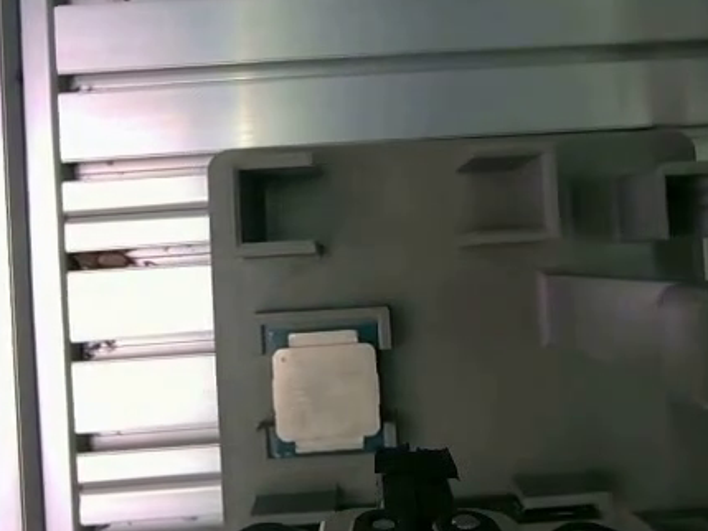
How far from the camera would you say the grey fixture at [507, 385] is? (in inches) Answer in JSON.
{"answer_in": 11.3}

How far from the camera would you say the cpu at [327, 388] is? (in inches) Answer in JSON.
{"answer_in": 10.7}

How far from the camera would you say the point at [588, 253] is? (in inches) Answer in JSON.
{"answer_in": 11.3}

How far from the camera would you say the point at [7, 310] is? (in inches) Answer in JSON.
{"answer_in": 11.5}

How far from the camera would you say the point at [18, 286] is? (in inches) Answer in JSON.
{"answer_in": 11.6}

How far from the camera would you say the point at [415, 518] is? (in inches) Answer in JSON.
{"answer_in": 4.8}

